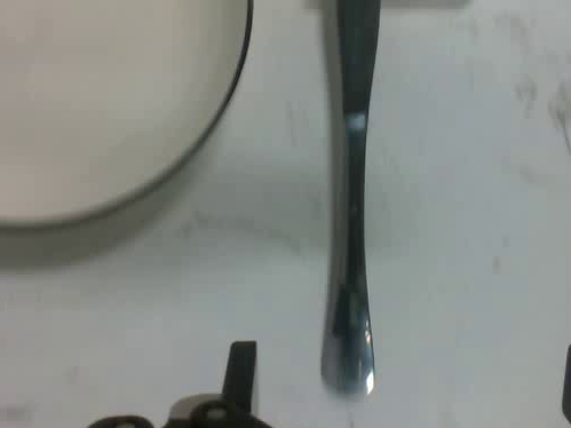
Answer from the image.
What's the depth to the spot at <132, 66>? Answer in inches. 11.5 in.
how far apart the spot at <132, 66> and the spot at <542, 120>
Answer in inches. 6.9 in.
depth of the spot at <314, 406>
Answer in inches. 11.3 in.
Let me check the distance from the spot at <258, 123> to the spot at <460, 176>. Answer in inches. 3.5 in.
